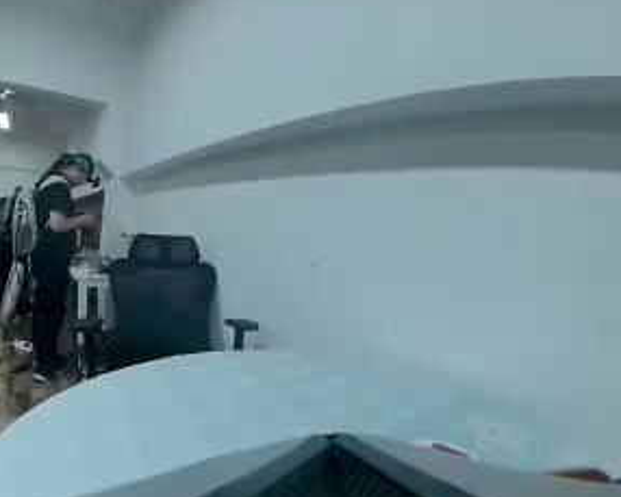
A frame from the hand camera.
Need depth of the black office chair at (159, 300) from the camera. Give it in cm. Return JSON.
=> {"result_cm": 148}
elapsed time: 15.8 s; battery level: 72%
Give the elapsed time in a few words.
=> 15.8 s
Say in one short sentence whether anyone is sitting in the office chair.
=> No, nobody is sitting in the office chair.
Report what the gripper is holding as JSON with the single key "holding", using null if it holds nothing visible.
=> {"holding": null}
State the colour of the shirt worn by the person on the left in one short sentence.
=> The person's shirt is black.
